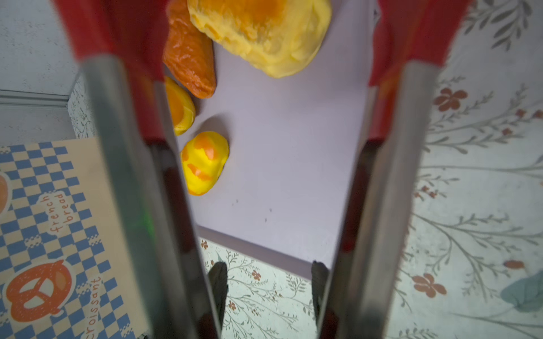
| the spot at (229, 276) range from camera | 28.2cm |
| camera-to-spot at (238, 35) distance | 14.9cm |
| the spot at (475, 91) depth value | 11.4cm |
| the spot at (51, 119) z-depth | 62.7cm |
